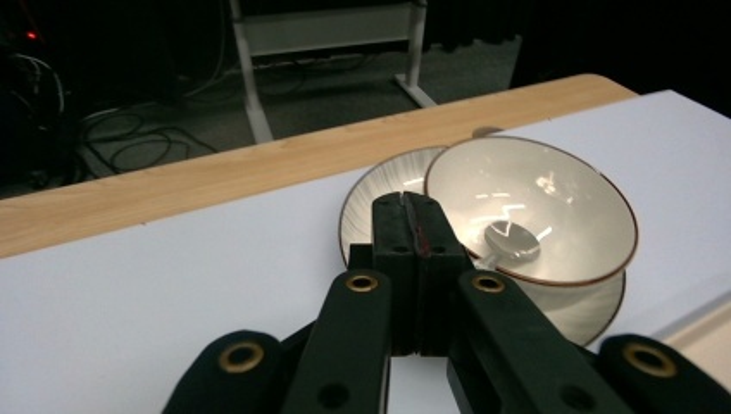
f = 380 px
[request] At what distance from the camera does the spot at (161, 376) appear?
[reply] Around 0.206m.
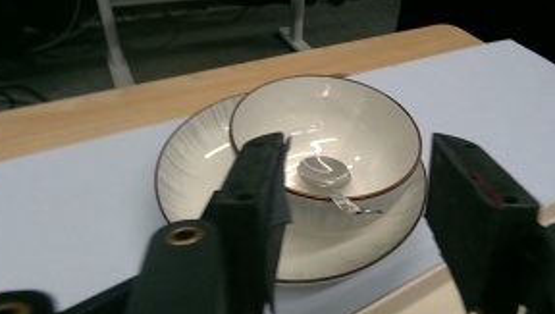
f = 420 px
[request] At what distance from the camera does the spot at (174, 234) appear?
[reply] Around 0.072m.
